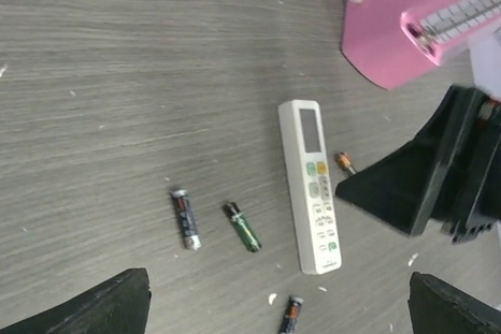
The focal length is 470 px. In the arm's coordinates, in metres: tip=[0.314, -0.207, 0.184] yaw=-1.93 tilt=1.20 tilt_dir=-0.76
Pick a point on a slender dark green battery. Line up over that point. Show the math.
Slender dark green battery: pixel (240, 222)
Going straight down, the gripper lands at: (70, 289)
Offset right in the image ≈ 0.122 m
Offset up in the image ≈ 0.051 m
Image right, in the arm's axes = (cos(yaw), sin(yaw)) = (cos(-1.93), sin(-1.93)) = (-0.352, -0.936)
Image up, in the arm's axes = (-sin(yaw), cos(yaw)) = (0.936, -0.352)
Move = offset right · image right + offset up · image up = 0.122 · (-0.352, -0.936) + 0.051 · (0.936, -0.352) = (0.005, -0.132) m
Target = tip + move = (0.314, -0.207) + (0.005, -0.132) = (0.319, -0.339) m
Length of the move = √(0.005² + (-0.132)²) = 0.132 m
Lined up before the move (within 0.02 m)? 0.132 ≥ 0.02, so no
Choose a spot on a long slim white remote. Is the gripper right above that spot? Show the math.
Long slim white remote: pixel (300, 111)
Going straight down, the gripper lands at: (70, 289)
Offset right in the image ≈ 0.170 m
Offset up in the image ≈ 0.150 m
Image right, in the arm's axes = (cos(yaw), sin(yaw)) = (cos(-1.93), sin(-1.93)) = (-0.352, -0.936)
Image up, in the arm's axes = (-sin(yaw), cos(yaw)) = (0.936, -0.352)
Move = offset right · image right + offset up · image up = 0.170 · (-0.352, -0.936) + 0.150 · (0.936, -0.352) = (0.081, -0.212) m
Target = tip + move = (0.314, -0.207) + (0.081, -0.212) = (0.395, -0.419) m
Length of the move = √(0.081² + (-0.212)²) = 0.227 m
Lined up (within 0.02 m)? 0.227 ≥ 0.02, so no
